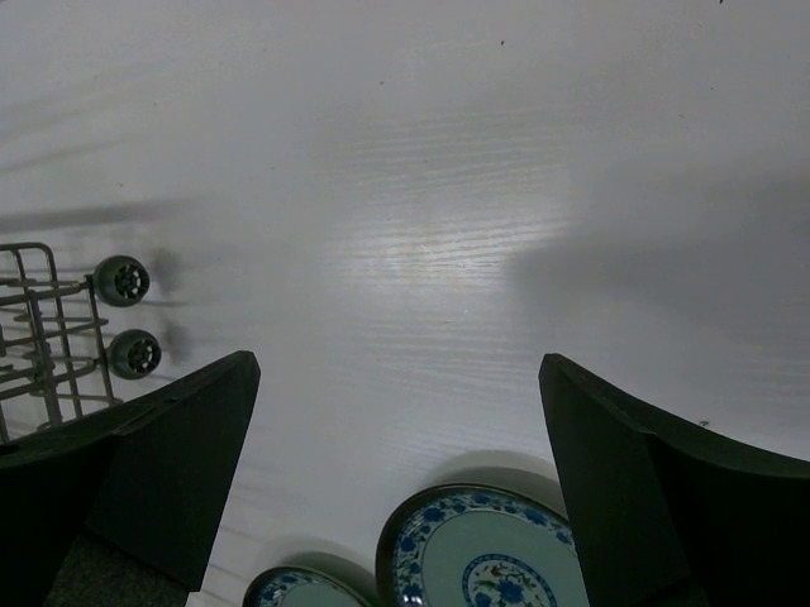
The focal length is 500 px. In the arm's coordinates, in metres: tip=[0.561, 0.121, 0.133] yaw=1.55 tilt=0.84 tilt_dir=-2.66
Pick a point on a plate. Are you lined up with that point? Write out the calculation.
Plate: pixel (462, 544)
Where the gripper would land if lowered straight down: (509, 308)
Error right in the image ≈ -0.023 m
Error up in the image ≈ -0.137 m
Image right, in the arm's axes = (cos(yaw), sin(yaw)) = (cos(1.55), sin(1.55)) = (0.021, 1.000)
Image up, in the arm's axes = (-sin(yaw), cos(yaw)) = (-1.000, 0.021)
Move = error right * image right + error up * image up = -0.023 * (0.021, 1.000) + (-0.137) * (-1.000, 0.021) = (0.137, -0.026) m
Goal = tip + move = (0.561, 0.121) + (0.137, -0.026) = (0.698, 0.095) m
Length of the move = sqrt(0.137^2 + (-0.026)^2) = 0.139 m
Lined up (within 0.02 m)? 0.139 >= 0.02, so no
